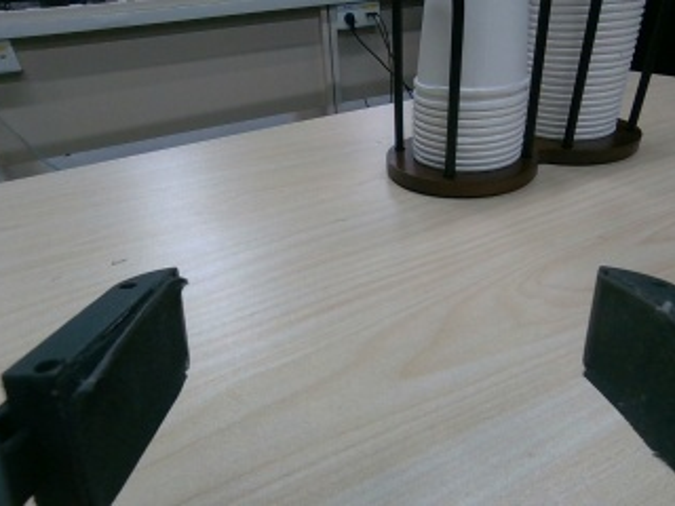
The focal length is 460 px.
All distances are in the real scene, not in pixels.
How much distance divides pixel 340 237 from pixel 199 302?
86mm

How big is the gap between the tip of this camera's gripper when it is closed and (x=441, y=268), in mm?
120

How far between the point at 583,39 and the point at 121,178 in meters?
0.35

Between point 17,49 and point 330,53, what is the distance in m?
0.87

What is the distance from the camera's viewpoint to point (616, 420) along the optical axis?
0.14 metres

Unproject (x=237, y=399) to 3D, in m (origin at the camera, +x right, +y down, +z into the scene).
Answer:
(-0.036, 0.053, 0.165)

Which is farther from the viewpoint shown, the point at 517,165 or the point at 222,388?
the point at 517,165

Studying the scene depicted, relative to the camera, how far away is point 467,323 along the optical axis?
191 mm

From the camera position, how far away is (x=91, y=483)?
0.202 feet

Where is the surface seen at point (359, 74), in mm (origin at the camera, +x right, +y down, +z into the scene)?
(79, -632, 1612)

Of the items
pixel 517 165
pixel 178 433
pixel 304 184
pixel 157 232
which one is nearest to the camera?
pixel 178 433

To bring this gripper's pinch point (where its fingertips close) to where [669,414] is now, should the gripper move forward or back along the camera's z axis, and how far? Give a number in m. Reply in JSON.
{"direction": "back", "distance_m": 0.043}

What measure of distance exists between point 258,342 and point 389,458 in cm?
7.4

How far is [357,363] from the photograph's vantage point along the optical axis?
0.17 m

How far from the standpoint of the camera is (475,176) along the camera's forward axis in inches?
11.45

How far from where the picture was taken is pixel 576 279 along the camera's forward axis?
212 millimetres

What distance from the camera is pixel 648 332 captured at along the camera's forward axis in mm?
72

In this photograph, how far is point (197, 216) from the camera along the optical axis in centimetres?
29.6

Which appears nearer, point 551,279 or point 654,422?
point 654,422

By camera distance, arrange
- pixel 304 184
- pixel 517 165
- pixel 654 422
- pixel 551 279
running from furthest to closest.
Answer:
pixel 304 184, pixel 517 165, pixel 551 279, pixel 654 422

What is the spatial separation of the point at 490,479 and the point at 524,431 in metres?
0.02

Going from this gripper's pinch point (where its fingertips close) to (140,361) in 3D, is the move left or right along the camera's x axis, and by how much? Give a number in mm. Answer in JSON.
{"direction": "left", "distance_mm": 45}

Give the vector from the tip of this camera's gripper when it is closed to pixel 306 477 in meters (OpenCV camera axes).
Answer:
(-0.023, 0.061, 0.025)

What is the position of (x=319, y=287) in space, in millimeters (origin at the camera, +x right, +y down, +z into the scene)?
(-8, 17, 219)

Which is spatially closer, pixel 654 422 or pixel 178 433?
pixel 654 422

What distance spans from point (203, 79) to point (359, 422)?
56.03 inches

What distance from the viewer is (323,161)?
14.44 inches
